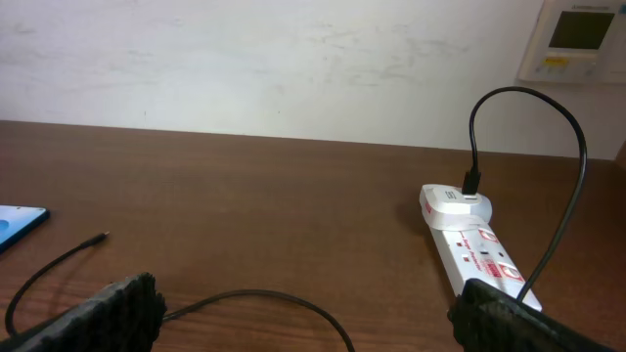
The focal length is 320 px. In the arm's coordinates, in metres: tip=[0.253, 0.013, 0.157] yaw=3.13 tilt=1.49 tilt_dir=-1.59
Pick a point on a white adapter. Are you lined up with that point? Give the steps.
White adapter: at (458, 199)
Going straight down, the gripper lands: below the image
Error right in the image ≈ 0.168 m
Error up in the image ≈ 0.229 m
Image right, in the arm's axes = (cos(yaw), sin(yaw)) = (cos(3.13), sin(3.13)) = (-1.000, 0.012)
Image up, in the arm's axes = (-sin(yaw), cos(yaw)) = (-0.012, -1.000)
Move = error right × image right + error up × image up = 0.168 × (-1.000, 0.012) + 0.229 × (-0.012, -1.000) = (-0.171, -0.227) m
Goal = tip + move = (0.253, 0.013) + (-0.171, -0.227) = (0.082, -0.214) m
Length of the move = √((-0.171)² + (-0.227)²) = 0.284 m
Lined up (within 0.02 m)? 0.284 ≥ 0.02, so no
